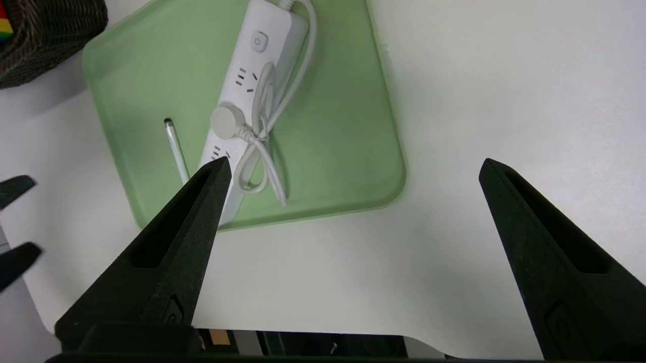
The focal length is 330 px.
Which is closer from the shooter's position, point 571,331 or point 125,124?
point 571,331

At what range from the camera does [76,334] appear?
6.0 centimetres

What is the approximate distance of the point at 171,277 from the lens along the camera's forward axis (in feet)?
0.253

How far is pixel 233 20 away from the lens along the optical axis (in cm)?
33.6

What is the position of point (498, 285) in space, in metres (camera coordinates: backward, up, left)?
(-0.290, -0.091, -0.154)

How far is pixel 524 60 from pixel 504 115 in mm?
42

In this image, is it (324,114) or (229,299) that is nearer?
(324,114)

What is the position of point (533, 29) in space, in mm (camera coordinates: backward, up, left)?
(-241, 114, -155)

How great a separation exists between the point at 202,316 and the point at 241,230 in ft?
0.544

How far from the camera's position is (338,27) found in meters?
0.296

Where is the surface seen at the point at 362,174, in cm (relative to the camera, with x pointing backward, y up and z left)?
(-31.7, 0.9, -3.5)

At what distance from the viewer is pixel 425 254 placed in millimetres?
311

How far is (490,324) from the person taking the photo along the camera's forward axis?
30.1 cm

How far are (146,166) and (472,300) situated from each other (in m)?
0.420

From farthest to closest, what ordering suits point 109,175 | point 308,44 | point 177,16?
point 109,175 > point 177,16 > point 308,44

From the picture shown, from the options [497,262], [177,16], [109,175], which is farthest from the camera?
[109,175]

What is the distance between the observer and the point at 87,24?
38.2 cm

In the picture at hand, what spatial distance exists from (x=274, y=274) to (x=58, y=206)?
426 mm

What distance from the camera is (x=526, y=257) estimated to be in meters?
0.085

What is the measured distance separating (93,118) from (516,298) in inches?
22.13

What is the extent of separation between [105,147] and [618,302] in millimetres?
554

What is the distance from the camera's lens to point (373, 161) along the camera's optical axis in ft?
1.016

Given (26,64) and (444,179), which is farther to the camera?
(26,64)
